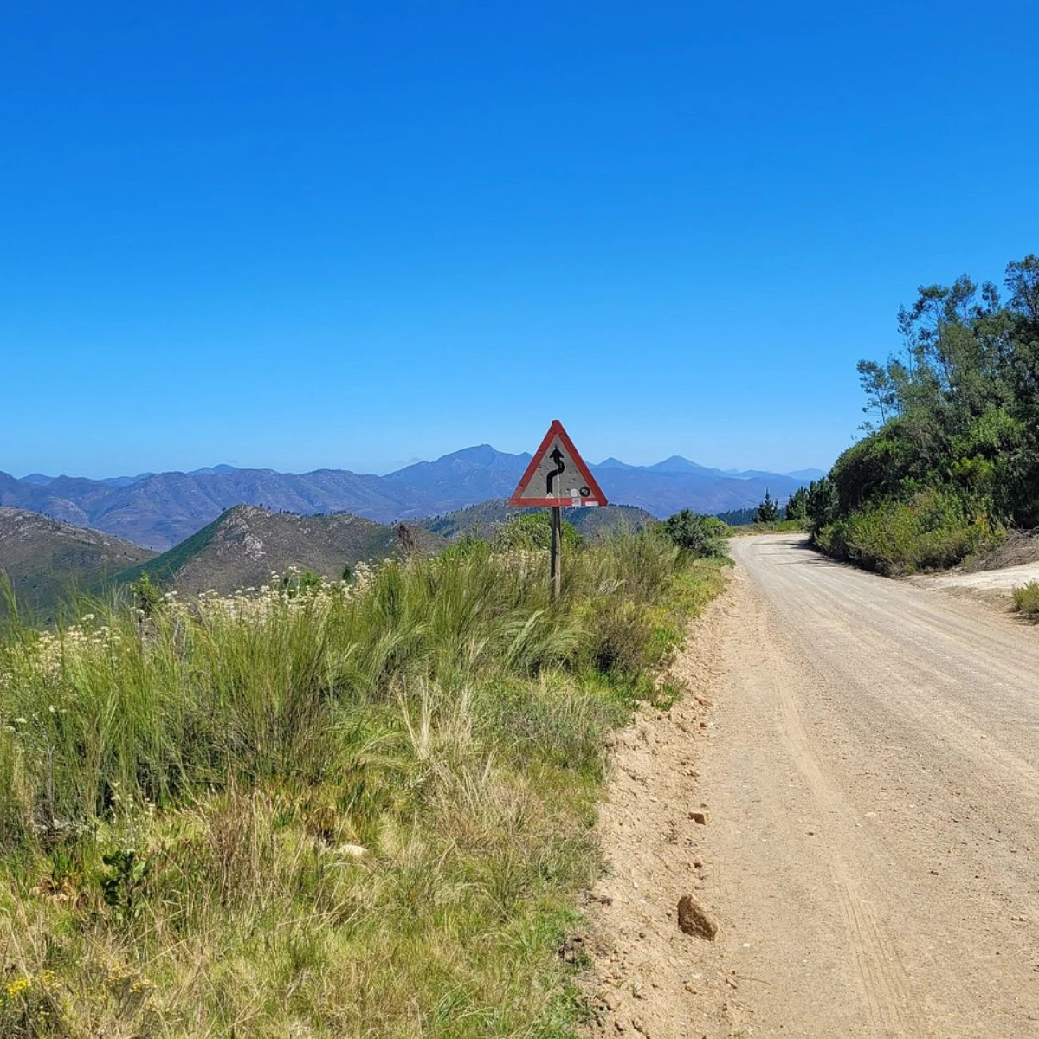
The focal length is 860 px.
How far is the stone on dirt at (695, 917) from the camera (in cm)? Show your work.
Edge pixels: (678, 902), (714, 939)
Real size ≈ 26.7 cm
Size in pixels = √((714 − 678)² + (939 − 902)²) = 52 px
Depth = focal length × real size / size in pixels = 860 × 26.7 / 52 = 441.6 cm
